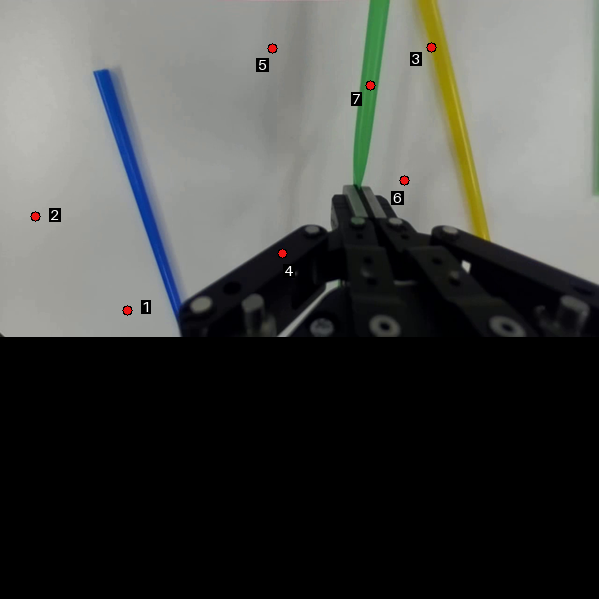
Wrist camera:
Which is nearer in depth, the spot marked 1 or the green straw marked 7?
the green straw marked 7
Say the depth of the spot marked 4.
0.11 m
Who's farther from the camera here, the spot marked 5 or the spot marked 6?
the spot marked 6
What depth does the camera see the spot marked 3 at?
0.17 m
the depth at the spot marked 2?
0.24 m
